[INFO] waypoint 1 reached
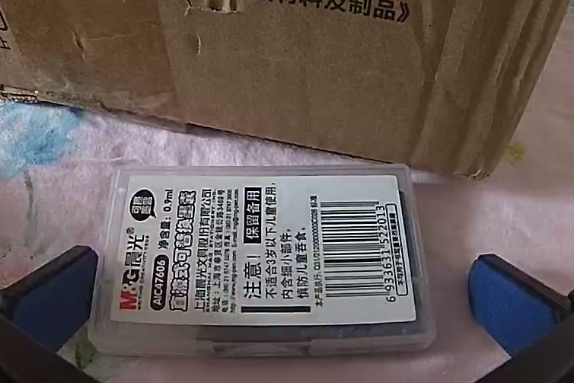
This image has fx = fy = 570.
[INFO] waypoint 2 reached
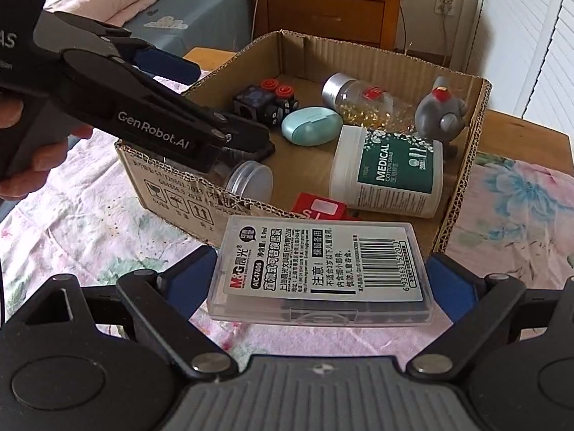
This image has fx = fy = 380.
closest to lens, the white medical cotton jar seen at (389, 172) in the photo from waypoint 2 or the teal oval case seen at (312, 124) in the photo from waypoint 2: The white medical cotton jar
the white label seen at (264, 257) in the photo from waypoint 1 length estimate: 8.0 centimeters
